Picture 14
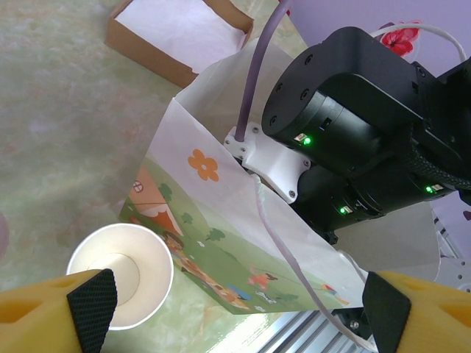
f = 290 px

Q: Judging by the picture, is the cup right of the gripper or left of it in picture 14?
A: Left.
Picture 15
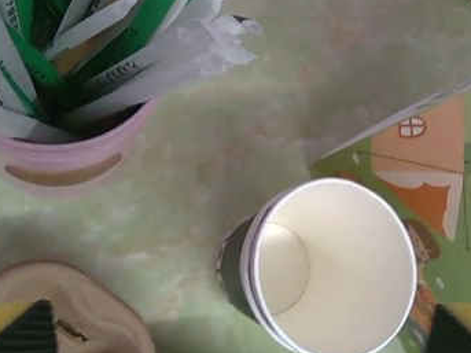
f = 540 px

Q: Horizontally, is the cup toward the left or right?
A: Right.
